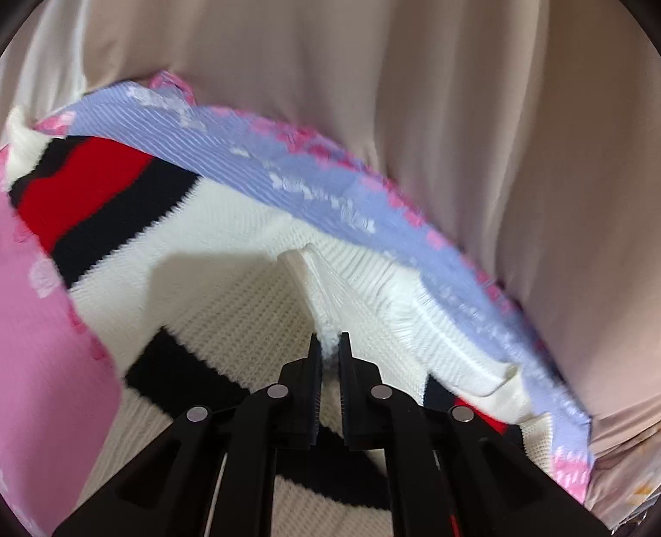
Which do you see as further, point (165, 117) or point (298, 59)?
point (298, 59)

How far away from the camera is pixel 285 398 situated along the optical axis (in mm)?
73

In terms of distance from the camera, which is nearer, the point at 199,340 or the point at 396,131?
the point at 199,340

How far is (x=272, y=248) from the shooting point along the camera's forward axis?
0.643ft

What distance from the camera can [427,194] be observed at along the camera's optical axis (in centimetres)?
33.4

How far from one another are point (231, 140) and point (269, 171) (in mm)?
60

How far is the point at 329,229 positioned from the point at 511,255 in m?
0.277

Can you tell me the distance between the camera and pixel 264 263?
0.186 metres

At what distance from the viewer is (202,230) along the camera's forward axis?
17.7cm

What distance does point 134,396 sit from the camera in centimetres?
10.3

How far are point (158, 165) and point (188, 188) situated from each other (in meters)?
0.044

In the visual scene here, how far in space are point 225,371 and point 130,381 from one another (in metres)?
0.059

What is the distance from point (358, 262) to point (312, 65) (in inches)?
10.68

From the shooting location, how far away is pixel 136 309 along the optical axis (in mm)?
128

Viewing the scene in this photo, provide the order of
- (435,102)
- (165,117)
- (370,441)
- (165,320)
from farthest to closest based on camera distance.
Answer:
(435,102), (165,117), (165,320), (370,441)

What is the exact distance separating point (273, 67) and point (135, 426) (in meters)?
0.408

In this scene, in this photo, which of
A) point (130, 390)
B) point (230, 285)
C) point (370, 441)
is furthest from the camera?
point (230, 285)

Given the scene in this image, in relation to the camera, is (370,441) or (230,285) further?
(230,285)

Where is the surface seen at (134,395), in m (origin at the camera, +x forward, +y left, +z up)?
(0.104, 0.108, -0.069)

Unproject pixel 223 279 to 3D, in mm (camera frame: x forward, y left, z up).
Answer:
(166, 71, -7)

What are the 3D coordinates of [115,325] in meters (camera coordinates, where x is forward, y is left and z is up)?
(0.117, 0.129, -0.033)

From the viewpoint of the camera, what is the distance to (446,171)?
1.010ft

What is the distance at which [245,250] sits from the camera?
18.5 cm
